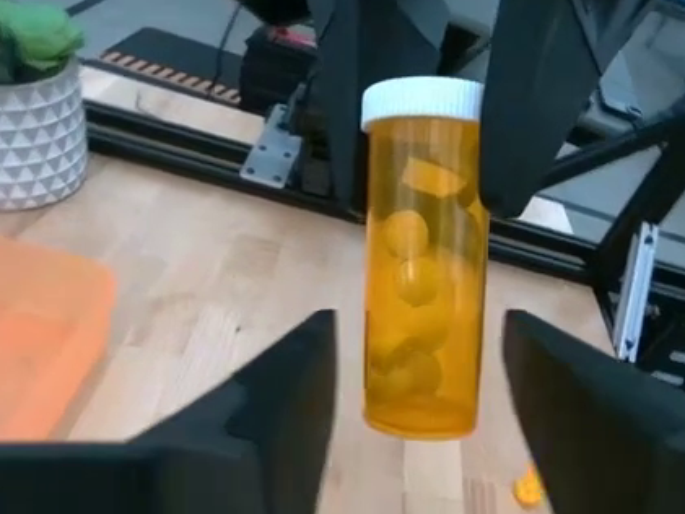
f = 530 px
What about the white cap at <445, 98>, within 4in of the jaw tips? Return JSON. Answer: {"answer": true}
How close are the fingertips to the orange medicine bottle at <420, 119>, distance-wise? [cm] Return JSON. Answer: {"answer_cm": 4.5}
